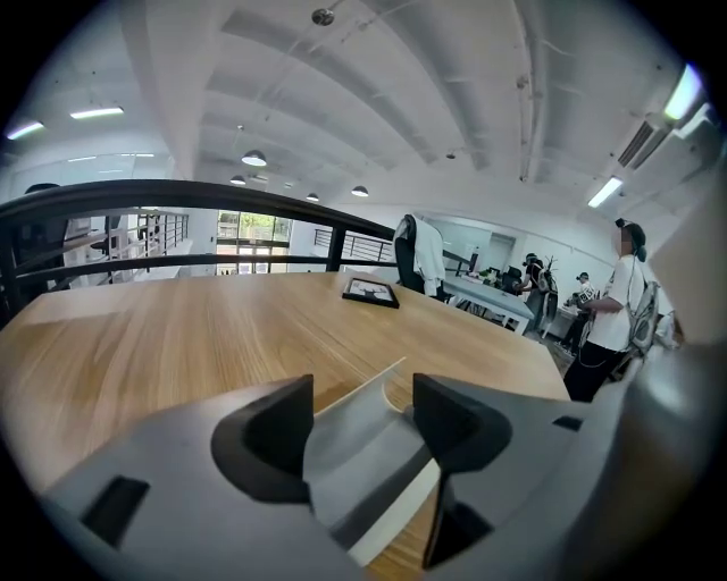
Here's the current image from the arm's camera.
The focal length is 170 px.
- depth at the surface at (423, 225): 0.88 meters.
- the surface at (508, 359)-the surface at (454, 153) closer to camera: The surface at (508, 359).
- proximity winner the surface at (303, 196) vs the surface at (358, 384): The surface at (358, 384).
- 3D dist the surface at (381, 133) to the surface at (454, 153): 1.85 meters.
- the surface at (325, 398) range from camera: 0.16 meters.
